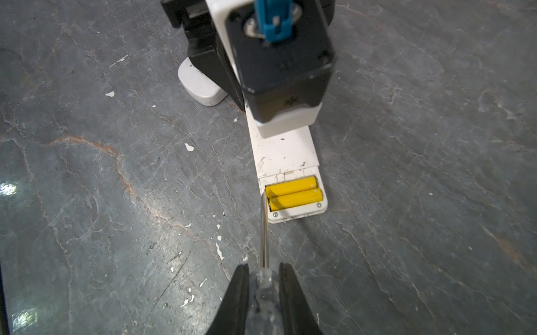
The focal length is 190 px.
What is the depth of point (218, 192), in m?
0.176
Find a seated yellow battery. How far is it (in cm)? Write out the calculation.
Location: (303, 184)
Opposite edges: (266, 192), (316, 181)
Apparent span = √((316 − 266)² + (192 − 181)²) = 51 px
True span ≈ 4.3 cm
Distance from the camera = focal length × true span / apparent span = 190 × 4.3 / 51 = 16.0 cm
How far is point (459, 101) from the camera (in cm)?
19.3
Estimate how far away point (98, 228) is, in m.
0.171
